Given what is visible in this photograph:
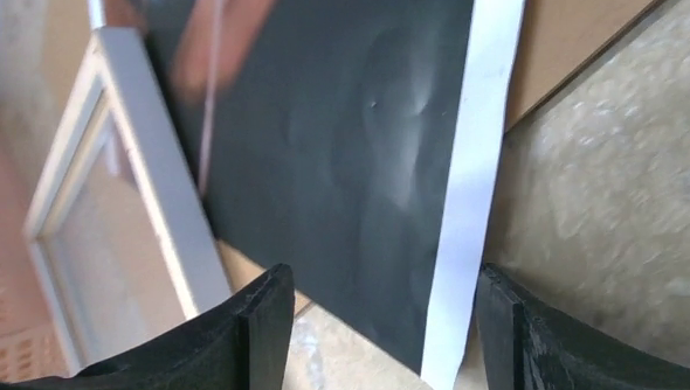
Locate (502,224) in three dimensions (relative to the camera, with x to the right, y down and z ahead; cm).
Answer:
(4.5, 0.9, 14.3)

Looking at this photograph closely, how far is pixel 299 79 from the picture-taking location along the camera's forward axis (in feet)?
0.643

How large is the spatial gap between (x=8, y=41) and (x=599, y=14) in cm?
56.9

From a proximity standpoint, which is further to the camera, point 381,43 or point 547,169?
point 381,43

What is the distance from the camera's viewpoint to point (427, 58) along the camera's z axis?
150 mm

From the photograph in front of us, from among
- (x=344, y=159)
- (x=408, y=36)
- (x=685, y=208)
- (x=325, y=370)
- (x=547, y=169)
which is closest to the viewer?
(x=685, y=208)

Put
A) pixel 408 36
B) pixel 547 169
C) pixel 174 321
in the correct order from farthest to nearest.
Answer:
1. pixel 174 321
2. pixel 408 36
3. pixel 547 169

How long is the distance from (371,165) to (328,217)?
0.034 metres

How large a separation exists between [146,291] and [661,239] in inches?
13.01

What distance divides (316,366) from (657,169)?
16.5 cm

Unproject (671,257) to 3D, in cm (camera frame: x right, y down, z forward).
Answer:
(7.5, 1.4, 10.9)

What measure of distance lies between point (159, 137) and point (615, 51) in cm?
21.8

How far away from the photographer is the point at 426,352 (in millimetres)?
167

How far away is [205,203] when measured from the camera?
26.7cm

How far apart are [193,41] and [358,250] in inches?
5.33

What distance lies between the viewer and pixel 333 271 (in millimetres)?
203

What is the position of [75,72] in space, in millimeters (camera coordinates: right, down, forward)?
(-195, -88, 392)

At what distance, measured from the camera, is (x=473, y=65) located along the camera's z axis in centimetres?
13.8

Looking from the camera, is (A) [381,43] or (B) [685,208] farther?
(A) [381,43]

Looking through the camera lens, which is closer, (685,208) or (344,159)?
(685,208)

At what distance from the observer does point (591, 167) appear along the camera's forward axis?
0.121 metres

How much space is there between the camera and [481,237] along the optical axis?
145 millimetres

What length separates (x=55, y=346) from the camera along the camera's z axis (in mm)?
534
